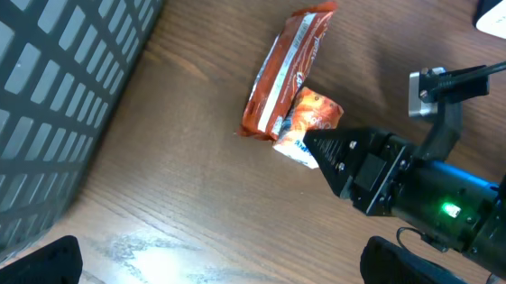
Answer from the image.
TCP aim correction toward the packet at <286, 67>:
Right: 7 centimetres, up: 1 centimetre.
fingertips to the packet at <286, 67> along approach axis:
25 centimetres.
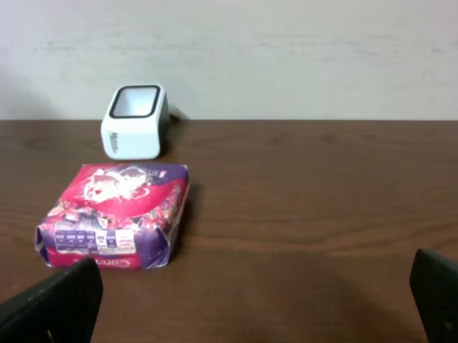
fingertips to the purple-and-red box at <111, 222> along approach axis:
16 centimetres.
